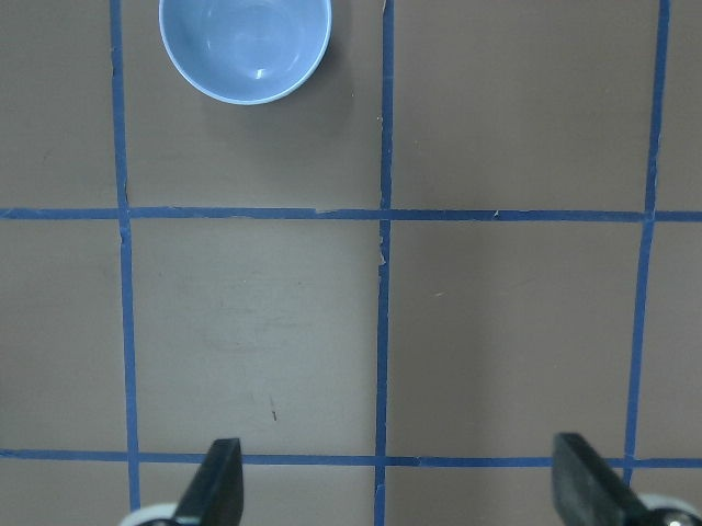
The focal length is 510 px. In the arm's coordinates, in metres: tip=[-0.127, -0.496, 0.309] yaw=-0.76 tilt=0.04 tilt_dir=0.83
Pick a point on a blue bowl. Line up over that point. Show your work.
Blue bowl: at (247, 52)
Spot straight below the gripper: (370, 301)
Offset right in the picture ≈ -0.103 m
Offset up in the picture ≈ 0.228 m
Picture right, in the arm's axes = (cos(yaw), sin(yaw)) = (cos(-0.76), sin(-0.76)) = (0.725, -0.689)
Picture up, in the arm's axes = (-sin(yaw), cos(yaw)) = (0.689, 0.725)
Move = offset right × picture right + offset up × picture up = -0.103 × (0.725, -0.689) + 0.228 × (0.689, 0.725) = (0.082, 0.236) m
Goal = tip + move = (-0.127, -0.496) + (0.082, 0.236) = (-0.045, -0.260) m
Distance to move = √(0.082² + 0.236²) = 0.250 m
Lined up to begin with (within 0.02 m)? 0.250 ≥ 0.02, so no
